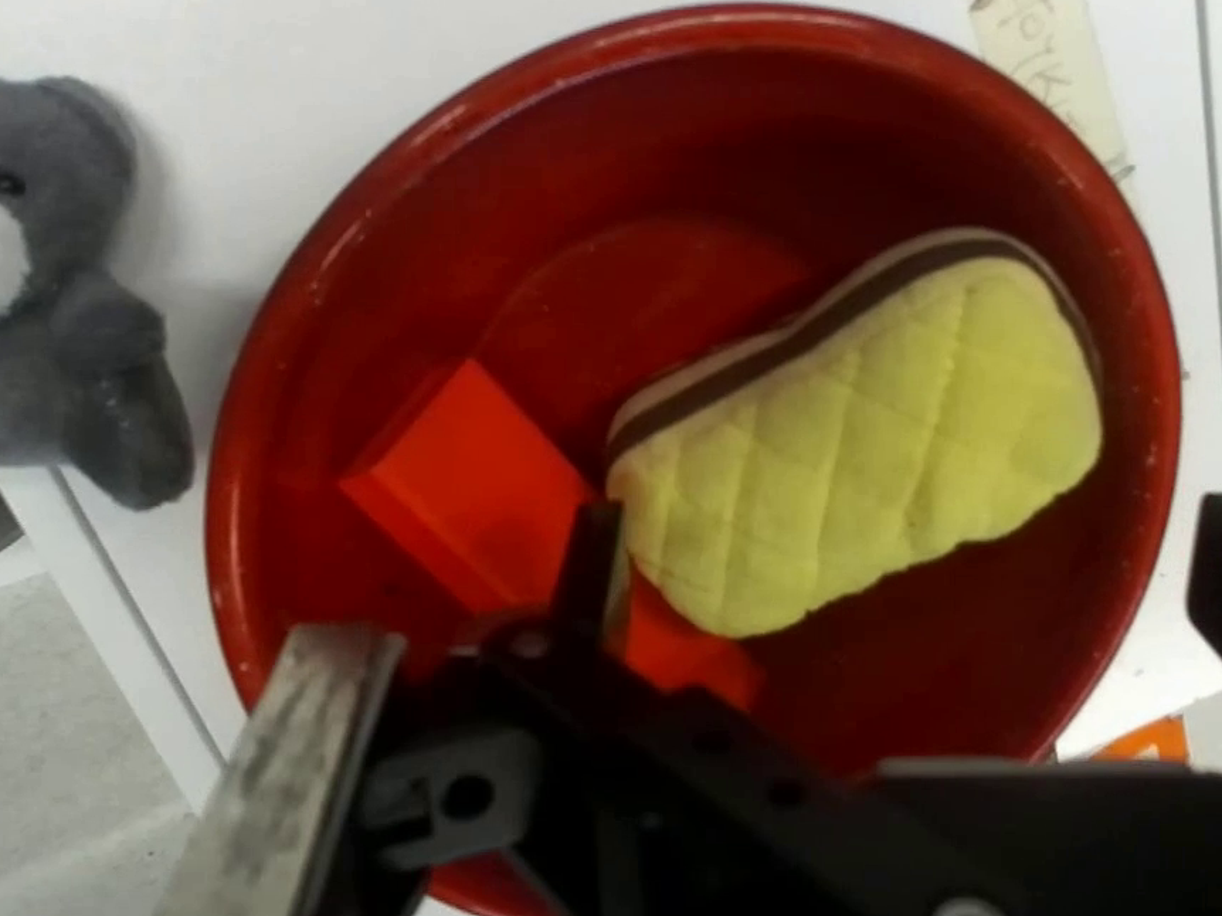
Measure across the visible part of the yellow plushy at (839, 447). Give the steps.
Actual span ≈ 4.7 cm
Opposite edges: (787, 322), (893, 573)
Span in the image = sqrt((893 - 787)^2 + (573 - 322)^2) = 272 px
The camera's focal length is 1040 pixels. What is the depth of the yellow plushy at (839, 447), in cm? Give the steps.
Distance from the camera = focal length * actual span / span in the image = 1040 * 4.7 / 272 = 18.0 cm
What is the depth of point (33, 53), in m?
0.165
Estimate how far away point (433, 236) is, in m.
0.154
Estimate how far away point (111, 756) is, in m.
1.140
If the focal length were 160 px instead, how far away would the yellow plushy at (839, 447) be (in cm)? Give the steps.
Distance from the camera = focal length * actual span / span in the image = 160 * 4.7 / 272 = 2.8 cm
